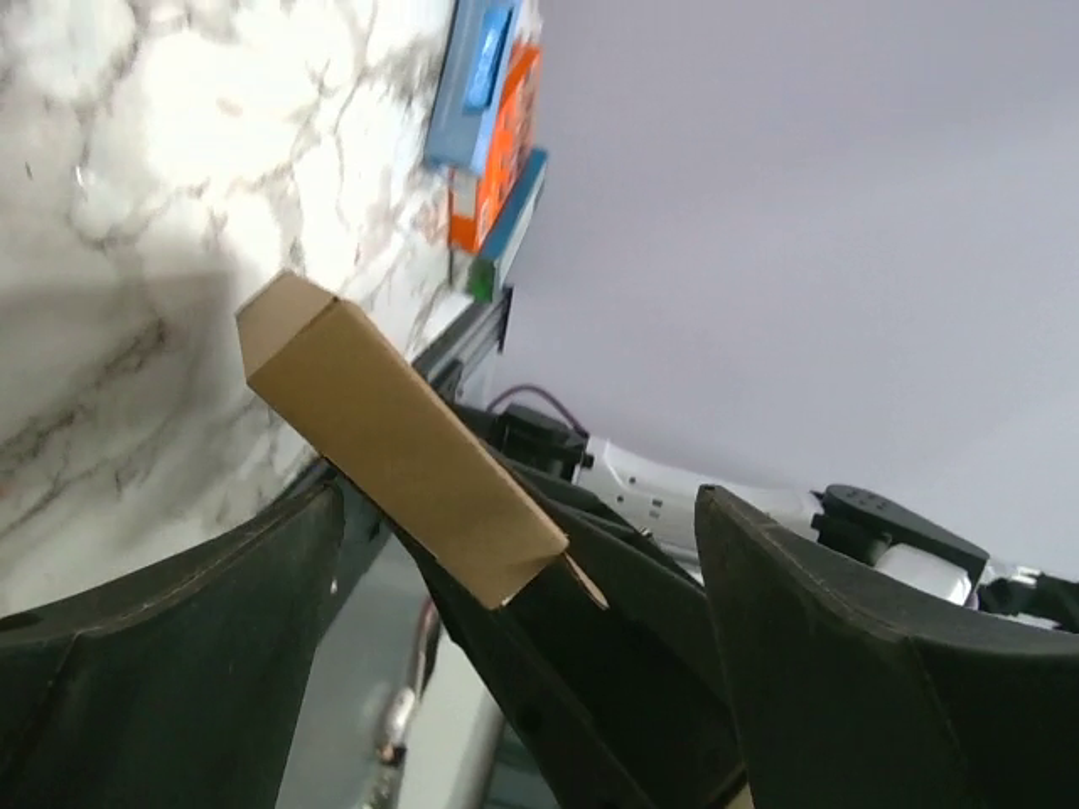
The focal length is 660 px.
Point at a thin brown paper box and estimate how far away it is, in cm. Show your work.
Position in the image: (321, 363)
Edge pixels: (353, 480), (436, 396)
Apparent span = sqrt((436 - 353)^2 + (480 - 396)^2) = 118 px
Real span ≈ 2.6 cm
Distance = focal length * real span / apparent span = 660 * 2.6 / 118 = 14.5 cm
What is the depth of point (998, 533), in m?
0.87
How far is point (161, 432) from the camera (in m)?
0.23
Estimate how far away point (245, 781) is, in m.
0.10
